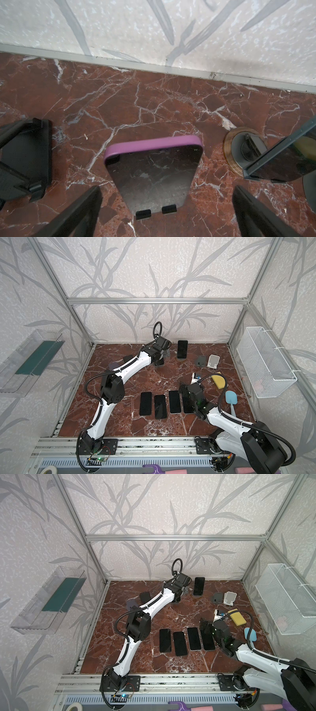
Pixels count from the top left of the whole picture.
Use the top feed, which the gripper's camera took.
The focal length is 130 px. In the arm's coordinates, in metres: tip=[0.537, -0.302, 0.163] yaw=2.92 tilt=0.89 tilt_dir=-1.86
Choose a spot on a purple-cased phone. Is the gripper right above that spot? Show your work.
Purple-cased phone: pixel (154, 164)
Going straight down, the gripper lands at: (162, 191)
Error right in the image ≈ -0.009 m
Error up in the image ≈ 0.018 m
Image right, in the arm's axes = (cos(yaw), sin(yaw)) = (cos(2.92), sin(2.92)) = (-0.976, 0.220)
Image up, in the arm's axes = (-sin(yaw), cos(yaw)) = (-0.220, -0.976)
Move = error right × image right + error up × image up = -0.009 × (-0.976, 0.220) + 0.018 × (-0.220, -0.976) = (0.005, -0.020) m
New position = tip + move = (0.537, -0.302) + (0.005, -0.020) = (0.542, -0.322) m
Distance to move = √(0.005² + (-0.020)²) = 0.021 m
Lined up (within 0.02 m)? 0.021 ≥ 0.02, so no
